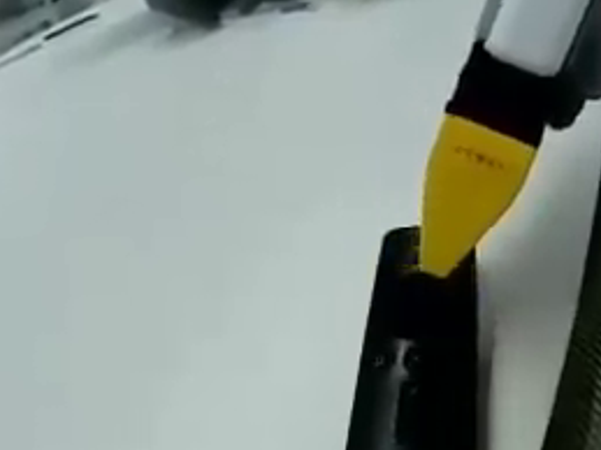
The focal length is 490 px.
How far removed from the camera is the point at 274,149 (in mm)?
292

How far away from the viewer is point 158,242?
24.1cm

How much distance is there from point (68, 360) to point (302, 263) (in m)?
0.112

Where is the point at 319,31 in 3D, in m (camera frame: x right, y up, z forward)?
(0.011, 0.199, 0.478)

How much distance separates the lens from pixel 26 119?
0.458 m

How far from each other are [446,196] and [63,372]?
0.168m

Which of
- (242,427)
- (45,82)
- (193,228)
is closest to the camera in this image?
(242,427)

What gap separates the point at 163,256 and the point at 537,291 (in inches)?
6.63

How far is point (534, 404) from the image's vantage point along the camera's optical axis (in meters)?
0.134

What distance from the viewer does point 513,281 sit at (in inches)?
6.95

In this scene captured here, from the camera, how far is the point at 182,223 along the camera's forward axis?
249mm

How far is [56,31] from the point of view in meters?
0.886

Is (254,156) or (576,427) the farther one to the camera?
(254,156)

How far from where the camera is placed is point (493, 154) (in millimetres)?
124

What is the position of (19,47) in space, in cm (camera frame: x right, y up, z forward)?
(-61.8, 39.5, 88.5)

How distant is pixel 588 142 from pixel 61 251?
306 mm

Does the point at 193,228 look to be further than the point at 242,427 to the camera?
Yes

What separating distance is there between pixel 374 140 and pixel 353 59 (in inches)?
5.79

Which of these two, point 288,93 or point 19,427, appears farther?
point 288,93

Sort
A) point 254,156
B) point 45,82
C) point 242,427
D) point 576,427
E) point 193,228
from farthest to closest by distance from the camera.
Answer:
point 45,82
point 254,156
point 193,228
point 242,427
point 576,427

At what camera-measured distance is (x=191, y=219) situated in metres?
0.252

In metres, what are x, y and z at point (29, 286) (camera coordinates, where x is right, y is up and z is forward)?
(-0.149, -0.026, 0.237)

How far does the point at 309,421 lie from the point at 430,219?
7.5 centimetres
